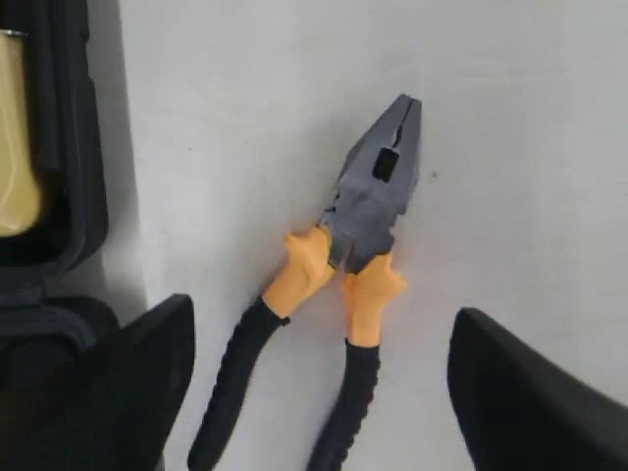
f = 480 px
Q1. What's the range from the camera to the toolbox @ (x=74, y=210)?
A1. 15.4 cm

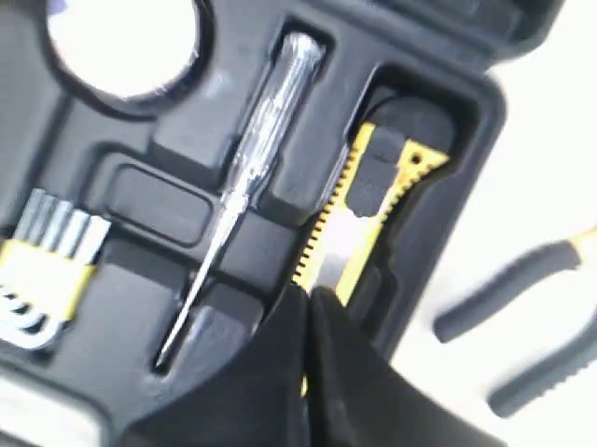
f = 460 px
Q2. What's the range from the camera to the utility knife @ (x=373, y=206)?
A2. 18.7 cm

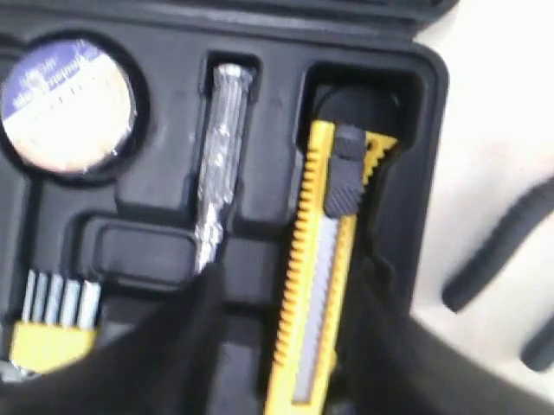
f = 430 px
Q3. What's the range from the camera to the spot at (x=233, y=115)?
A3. 17.1 cm

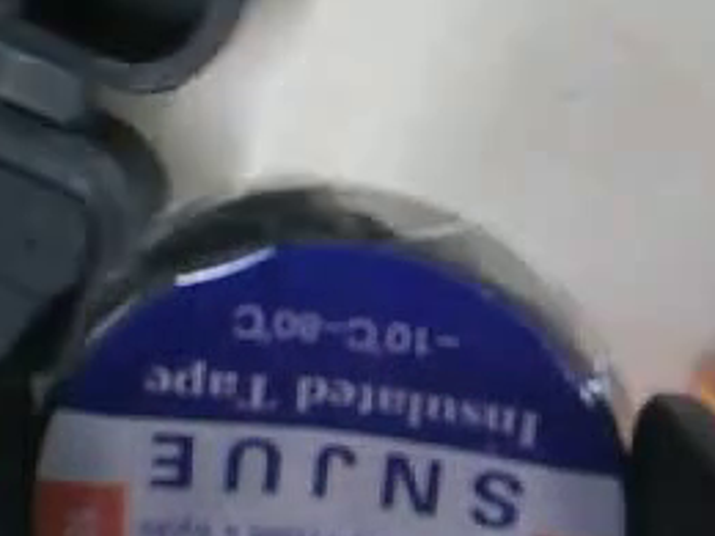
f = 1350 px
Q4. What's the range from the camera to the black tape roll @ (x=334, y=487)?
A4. 11.7 cm

